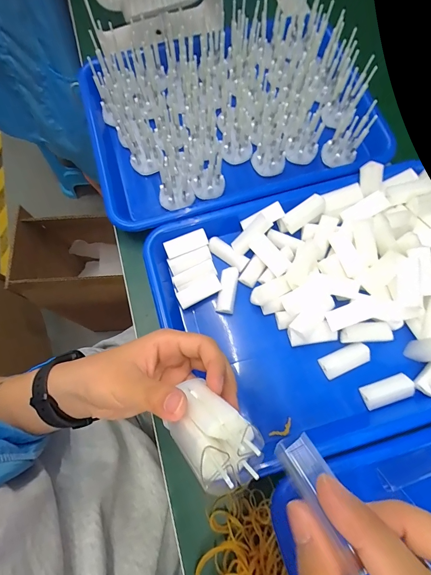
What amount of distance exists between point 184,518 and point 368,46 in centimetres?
49.4

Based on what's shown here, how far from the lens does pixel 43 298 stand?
0.67 m

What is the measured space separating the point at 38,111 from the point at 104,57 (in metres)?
0.58

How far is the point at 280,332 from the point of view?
318 mm

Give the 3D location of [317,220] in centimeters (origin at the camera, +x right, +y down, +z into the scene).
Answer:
(10.8, -7.1, 33.2)

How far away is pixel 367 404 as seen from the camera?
0.29 m

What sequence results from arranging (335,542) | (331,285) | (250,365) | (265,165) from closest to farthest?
(335,542), (331,285), (250,365), (265,165)

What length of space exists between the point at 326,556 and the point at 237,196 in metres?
0.30

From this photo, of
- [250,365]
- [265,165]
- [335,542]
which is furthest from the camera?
[265,165]

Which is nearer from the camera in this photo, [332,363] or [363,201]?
[332,363]

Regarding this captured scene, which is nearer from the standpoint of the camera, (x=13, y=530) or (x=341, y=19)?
(x=13, y=530)

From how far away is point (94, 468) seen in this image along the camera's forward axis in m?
0.33

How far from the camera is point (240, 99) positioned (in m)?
0.36

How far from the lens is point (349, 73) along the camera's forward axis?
0.35 meters

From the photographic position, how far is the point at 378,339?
30.3 cm

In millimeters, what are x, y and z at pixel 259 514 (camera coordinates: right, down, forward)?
(37, 192, 265)

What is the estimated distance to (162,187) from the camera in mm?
342

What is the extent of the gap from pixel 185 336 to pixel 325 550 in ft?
0.48

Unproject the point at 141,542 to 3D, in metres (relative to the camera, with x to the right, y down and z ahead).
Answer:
(-0.073, 0.250, 0.307)

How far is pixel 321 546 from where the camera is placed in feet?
0.43

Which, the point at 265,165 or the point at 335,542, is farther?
the point at 265,165

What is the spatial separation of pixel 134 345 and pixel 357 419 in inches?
8.43

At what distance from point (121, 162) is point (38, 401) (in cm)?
28.4
